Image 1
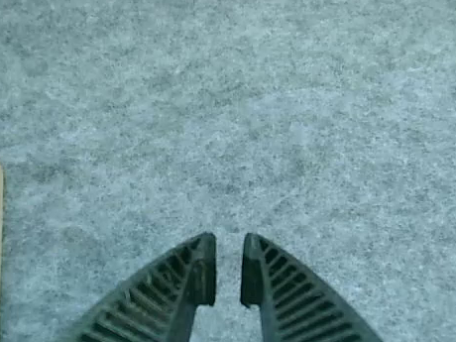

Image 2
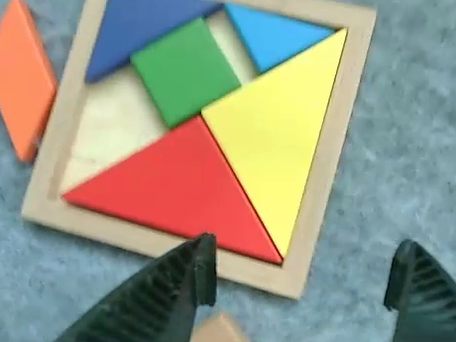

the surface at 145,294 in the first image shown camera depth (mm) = 101
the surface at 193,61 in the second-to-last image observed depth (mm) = 205
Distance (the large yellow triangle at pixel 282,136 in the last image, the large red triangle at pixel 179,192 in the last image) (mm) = 48
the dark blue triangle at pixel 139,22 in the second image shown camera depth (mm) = 189
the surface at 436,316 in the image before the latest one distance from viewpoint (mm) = 157
